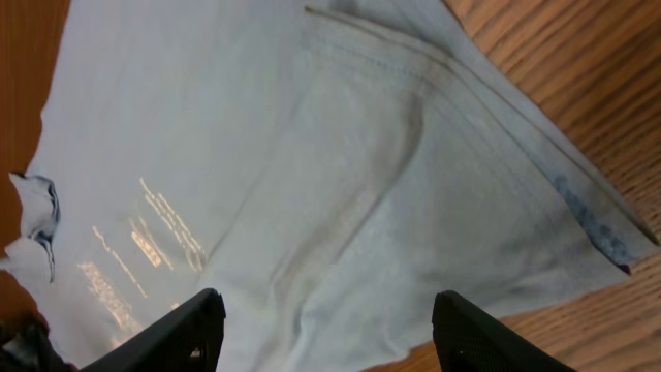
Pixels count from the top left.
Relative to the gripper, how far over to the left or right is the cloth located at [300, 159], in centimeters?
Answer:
1.8 cm to the left.
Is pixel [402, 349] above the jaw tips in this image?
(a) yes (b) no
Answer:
b
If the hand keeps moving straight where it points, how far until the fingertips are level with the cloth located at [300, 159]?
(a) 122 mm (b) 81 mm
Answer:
a
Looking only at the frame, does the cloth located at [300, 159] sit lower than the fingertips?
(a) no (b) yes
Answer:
a
